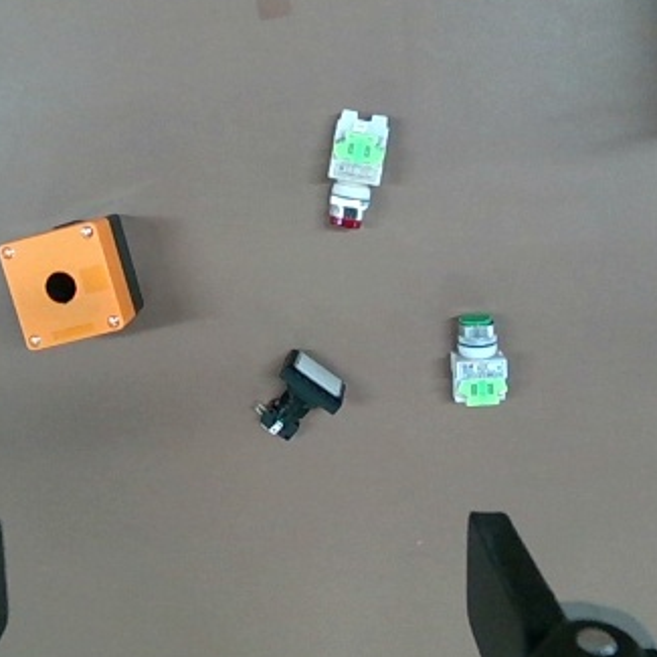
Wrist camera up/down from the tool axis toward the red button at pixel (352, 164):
up
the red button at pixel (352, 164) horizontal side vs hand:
right
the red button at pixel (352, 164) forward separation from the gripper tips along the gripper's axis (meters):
0.400
